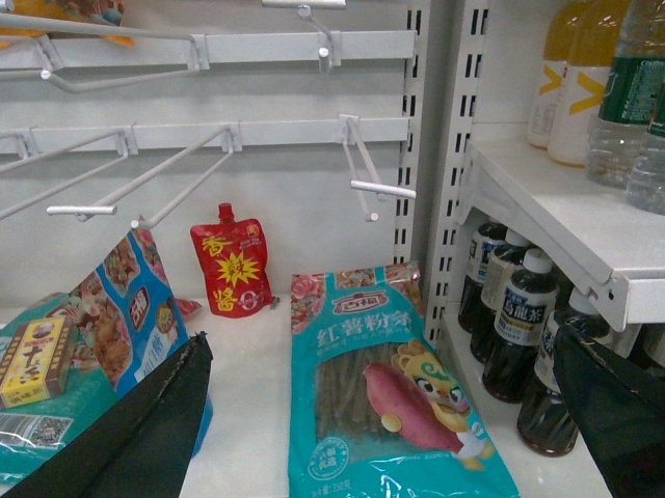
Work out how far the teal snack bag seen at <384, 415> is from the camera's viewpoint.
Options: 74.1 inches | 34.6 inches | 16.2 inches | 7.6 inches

16.2 inches

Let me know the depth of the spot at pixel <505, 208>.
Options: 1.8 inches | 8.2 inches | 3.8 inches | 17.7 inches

17.7 inches

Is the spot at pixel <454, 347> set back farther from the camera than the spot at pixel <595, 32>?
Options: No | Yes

Yes

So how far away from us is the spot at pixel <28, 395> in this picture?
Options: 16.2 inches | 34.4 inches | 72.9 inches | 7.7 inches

16.2 inches

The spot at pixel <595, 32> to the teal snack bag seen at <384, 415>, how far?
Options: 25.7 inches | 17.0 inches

17.0 inches

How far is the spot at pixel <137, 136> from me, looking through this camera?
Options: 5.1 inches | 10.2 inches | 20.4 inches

20.4 inches

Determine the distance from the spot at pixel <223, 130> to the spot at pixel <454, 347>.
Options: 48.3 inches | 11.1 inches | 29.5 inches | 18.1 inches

18.1 inches

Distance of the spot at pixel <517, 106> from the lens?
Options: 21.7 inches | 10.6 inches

21.7 inches

